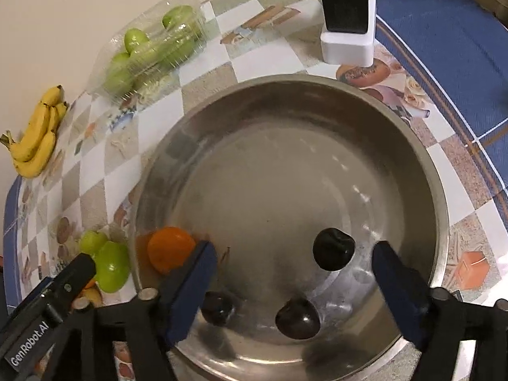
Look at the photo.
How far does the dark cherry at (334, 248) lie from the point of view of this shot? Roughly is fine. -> Approximately 15 cm
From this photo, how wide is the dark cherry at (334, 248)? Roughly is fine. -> Approximately 3 cm
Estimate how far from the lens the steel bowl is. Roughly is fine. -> Approximately 20 cm
